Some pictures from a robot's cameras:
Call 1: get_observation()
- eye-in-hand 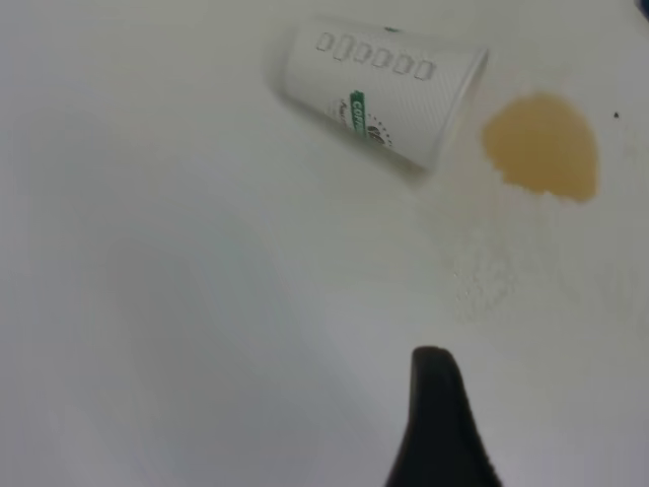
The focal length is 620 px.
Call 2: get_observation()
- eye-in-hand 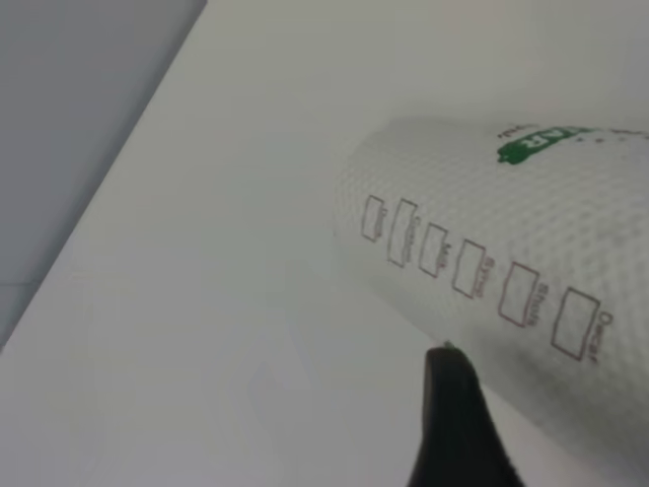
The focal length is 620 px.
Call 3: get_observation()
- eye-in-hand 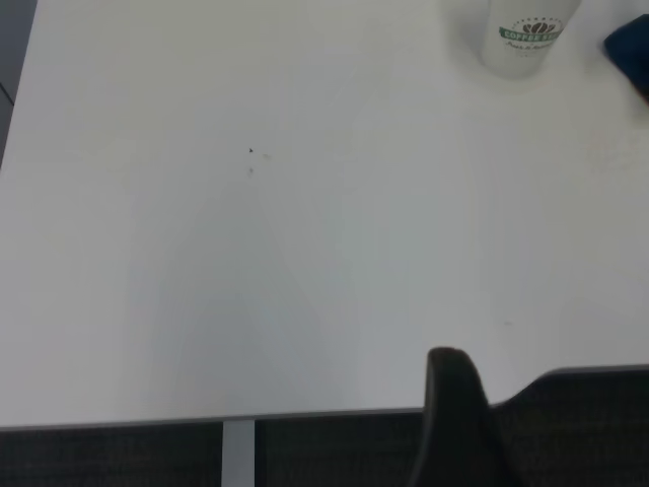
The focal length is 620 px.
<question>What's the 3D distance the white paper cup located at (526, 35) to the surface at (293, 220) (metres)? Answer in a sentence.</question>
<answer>The Euclidean distance from the white paper cup located at (526, 35) to the surface at (293, 220) measures 0.259 m.</answer>
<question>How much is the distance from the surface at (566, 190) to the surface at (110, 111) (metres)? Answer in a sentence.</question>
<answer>As the crow flies, the surface at (566, 190) to the surface at (110, 111) is 0.426 m.</answer>
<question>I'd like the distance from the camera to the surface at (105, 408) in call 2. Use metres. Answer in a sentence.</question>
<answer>The camera sees the surface at (105, 408) in call 2 at a depth of 0.410 m.</answer>
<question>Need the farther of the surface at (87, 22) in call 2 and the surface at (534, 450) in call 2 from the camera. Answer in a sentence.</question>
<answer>Measured from the camera, the farther of the surface at (87, 22) in call 2 and the surface at (534, 450) in call 2 is the surface at (87, 22) in call 2.</answer>
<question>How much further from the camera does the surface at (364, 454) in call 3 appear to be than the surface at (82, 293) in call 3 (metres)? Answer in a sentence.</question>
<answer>The surface at (364, 454) in call 3 is more remote from the camera than the surface at (82, 293) in call 3 by 0.801 m.</answer>
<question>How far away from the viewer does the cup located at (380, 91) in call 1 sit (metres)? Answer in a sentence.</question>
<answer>The camera sees the cup located at (380, 91) in call 1 at a depth of 0.404 m.</answer>
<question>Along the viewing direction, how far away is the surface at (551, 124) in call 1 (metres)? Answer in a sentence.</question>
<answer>The picture puts the surface at (551, 124) in call 1 at a depth of 0.482 m.</answer>
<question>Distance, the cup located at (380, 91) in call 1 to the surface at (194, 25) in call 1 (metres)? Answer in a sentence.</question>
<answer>The Euclidean distance from the cup located at (380, 91) in call 1 to the surface at (194, 25) in call 1 measures 0.182 m.</answer>
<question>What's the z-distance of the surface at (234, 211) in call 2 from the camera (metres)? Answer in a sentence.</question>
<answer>From the lens, the surface at (234, 211) in call 2 is about 0.328 m away.</answer>
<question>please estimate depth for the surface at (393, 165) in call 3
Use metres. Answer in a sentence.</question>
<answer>The scene depth at the surface at (393, 165) in call 3 is 0.566 m.</answer>
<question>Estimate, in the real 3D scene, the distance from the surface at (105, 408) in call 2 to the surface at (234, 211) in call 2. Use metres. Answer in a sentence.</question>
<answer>The real-world distance between the surface at (105, 408) in call 2 and the surface at (234, 211) in call 2 is approximately 0.177 m.</answer>
